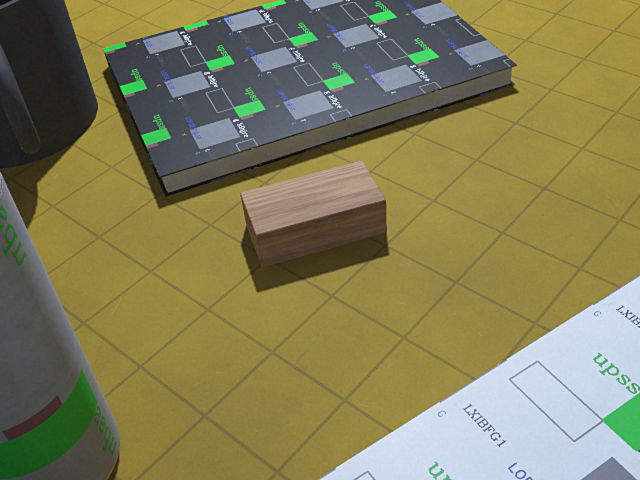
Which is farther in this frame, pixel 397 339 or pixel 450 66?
pixel 450 66

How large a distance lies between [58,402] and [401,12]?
1.121 ft

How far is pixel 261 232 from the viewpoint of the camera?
349 millimetres

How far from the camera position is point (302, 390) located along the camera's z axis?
0.312 m

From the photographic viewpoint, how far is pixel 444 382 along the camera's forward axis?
1.016 ft

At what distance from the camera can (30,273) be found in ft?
0.735

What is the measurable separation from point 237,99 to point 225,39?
6.8cm

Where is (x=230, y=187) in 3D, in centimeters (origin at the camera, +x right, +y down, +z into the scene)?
(-4.6, -2.7, 40.6)

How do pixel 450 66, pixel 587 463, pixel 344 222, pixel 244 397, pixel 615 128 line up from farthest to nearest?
pixel 450 66, pixel 615 128, pixel 344 222, pixel 244 397, pixel 587 463

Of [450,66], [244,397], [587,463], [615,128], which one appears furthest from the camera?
[450,66]

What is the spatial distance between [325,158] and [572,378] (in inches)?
7.47

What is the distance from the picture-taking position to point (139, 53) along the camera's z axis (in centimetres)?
48.3

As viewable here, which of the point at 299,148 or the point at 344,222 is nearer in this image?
the point at 344,222

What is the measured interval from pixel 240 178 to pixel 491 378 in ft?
0.611

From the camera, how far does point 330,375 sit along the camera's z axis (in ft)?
1.038

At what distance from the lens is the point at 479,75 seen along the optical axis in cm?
43.8

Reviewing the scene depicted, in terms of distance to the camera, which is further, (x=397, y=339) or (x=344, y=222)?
(x=344, y=222)

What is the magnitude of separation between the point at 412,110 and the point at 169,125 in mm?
134

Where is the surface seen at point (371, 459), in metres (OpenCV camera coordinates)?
(0.017, 0.072, 0.258)

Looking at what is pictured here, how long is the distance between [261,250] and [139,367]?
7.4cm

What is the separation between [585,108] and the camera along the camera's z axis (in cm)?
43.1

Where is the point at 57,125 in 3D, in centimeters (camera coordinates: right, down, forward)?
(-14.4, -6.3, 43.1)

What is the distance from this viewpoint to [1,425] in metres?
0.236
